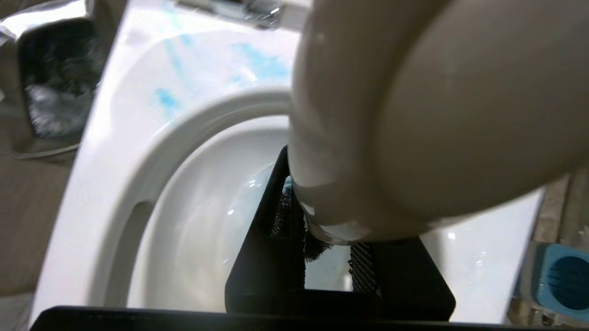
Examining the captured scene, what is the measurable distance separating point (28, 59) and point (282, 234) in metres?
0.544

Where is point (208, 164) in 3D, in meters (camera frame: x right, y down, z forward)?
(-0.098, 0.000, 0.331)

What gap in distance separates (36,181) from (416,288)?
0.729 meters

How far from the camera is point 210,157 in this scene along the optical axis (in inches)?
12.86

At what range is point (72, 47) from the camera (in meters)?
0.470

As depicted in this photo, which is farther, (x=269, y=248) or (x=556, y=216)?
(x=556, y=216)

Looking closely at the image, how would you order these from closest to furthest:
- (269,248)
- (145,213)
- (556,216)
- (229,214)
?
(269,248) → (145,213) → (229,214) → (556,216)

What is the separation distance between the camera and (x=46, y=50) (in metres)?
0.449

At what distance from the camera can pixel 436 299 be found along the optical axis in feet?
0.226

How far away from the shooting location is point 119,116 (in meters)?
0.258

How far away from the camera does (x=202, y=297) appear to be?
359mm

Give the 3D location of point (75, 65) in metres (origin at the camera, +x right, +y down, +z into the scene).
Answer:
(-0.370, -0.168, 0.493)

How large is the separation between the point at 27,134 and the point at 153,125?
281mm

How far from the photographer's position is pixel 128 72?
262mm

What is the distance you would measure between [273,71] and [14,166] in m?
0.561

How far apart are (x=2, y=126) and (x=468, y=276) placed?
573 mm

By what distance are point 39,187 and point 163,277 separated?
0.448m

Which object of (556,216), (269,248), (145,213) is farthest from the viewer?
(556,216)

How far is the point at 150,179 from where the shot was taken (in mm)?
275

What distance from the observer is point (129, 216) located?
0.879 ft

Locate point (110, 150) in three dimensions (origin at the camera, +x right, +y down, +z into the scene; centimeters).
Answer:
(-16.0, -1.3, 25.4)

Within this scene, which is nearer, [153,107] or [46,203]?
[153,107]
